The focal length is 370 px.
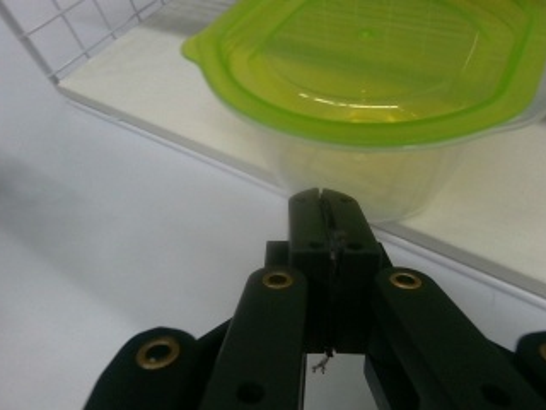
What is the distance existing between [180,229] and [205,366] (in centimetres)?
11.9

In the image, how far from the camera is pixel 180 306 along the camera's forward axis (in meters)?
0.153

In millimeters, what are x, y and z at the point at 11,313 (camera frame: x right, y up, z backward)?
(-113, -47, -162)

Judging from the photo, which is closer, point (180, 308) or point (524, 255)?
point (524, 255)

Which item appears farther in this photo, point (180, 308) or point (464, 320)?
point (180, 308)

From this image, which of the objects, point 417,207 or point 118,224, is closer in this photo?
point 417,207

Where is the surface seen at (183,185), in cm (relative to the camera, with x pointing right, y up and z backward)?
(-4.6, 1.0, -19.2)

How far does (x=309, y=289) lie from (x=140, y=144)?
16.9 centimetres

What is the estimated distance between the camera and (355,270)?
78 millimetres

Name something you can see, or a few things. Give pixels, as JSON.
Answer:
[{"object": "green lid", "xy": [374, 84]}]

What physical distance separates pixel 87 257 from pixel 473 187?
6.81 inches

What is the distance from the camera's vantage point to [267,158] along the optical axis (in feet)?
0.570

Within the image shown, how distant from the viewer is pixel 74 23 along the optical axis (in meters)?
0.321

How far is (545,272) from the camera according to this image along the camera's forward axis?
4.93 inches

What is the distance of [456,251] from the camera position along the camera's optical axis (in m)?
0.138

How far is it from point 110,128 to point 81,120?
26mm

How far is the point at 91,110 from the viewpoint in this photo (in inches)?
9.44

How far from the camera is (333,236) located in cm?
8.4
